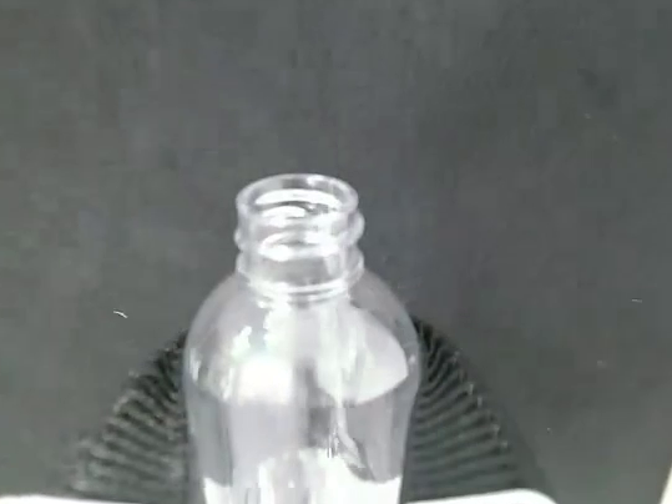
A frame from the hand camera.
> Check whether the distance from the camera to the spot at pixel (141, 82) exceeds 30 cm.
No.
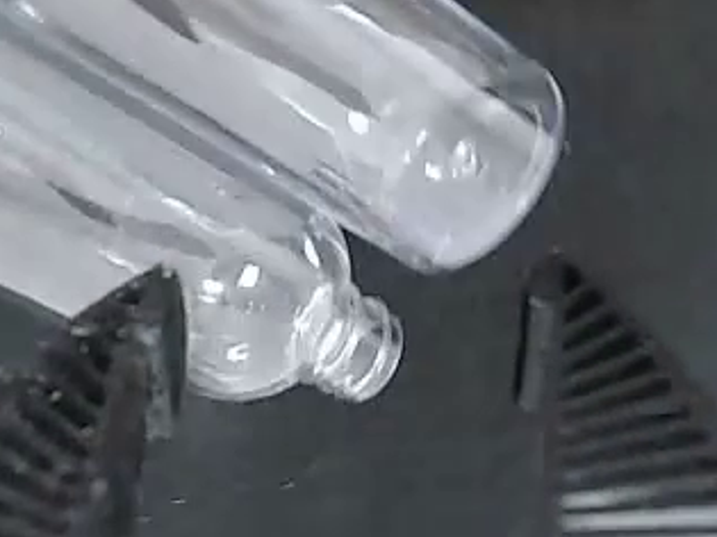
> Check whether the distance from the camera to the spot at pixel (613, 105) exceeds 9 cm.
Yes.
